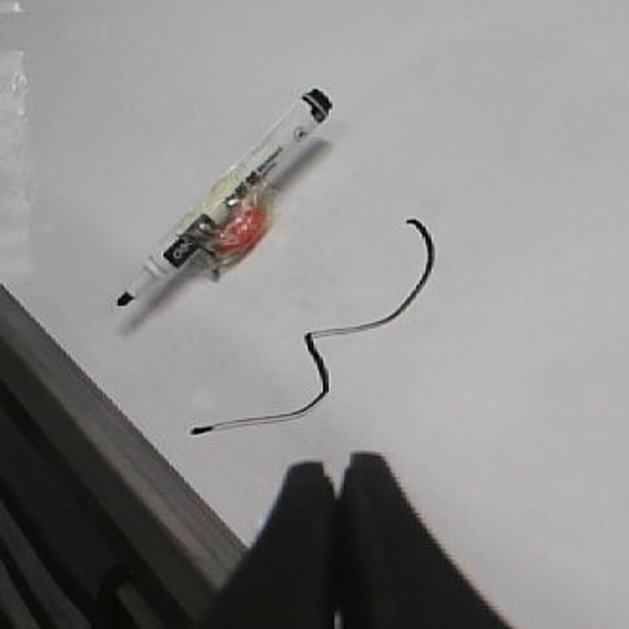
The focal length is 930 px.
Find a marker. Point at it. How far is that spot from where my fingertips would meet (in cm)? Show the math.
Where the fingertips would meet: at (347, 527), depth ≈ 11.7 cm
Marker: at (247, 175), depth ≈ 43.0 cm
Forward = object depth − fingertip depth = 43.0 − 11.7 = 31.3 cm
Right of the fingertips ≈ -4.4 cm
Down from the fingertips ≈ -7.8 cm
Total distance = √(forward² + right² + down²) = √(31.3² + (-4.4)² + (-7.8)²) = 32.6 cm
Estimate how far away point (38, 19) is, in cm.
68.8
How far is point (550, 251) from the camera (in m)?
0.361
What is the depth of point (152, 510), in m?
0.365
